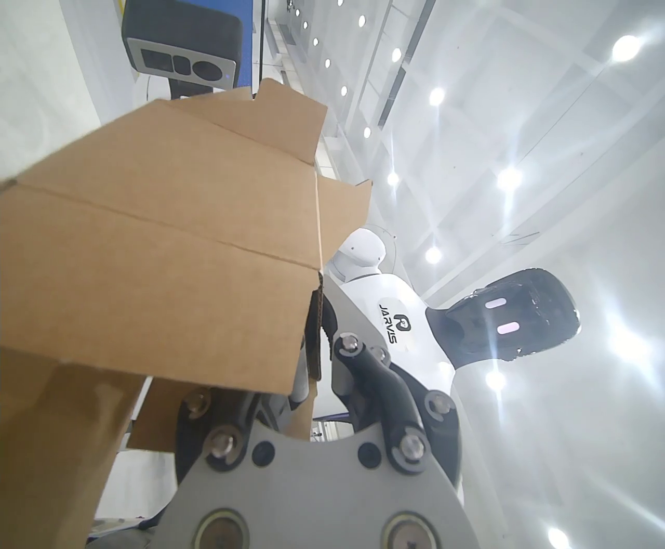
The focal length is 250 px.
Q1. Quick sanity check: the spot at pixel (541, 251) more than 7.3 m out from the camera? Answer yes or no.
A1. no

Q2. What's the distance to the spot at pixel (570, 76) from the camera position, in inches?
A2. 113.3 in

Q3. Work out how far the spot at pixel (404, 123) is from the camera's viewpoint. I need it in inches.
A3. 194.2 in

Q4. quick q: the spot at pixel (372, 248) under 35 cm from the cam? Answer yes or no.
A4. no

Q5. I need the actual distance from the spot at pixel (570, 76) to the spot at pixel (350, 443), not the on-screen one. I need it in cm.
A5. 515.6 cm

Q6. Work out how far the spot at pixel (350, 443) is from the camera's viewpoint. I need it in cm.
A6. 5.9 cm

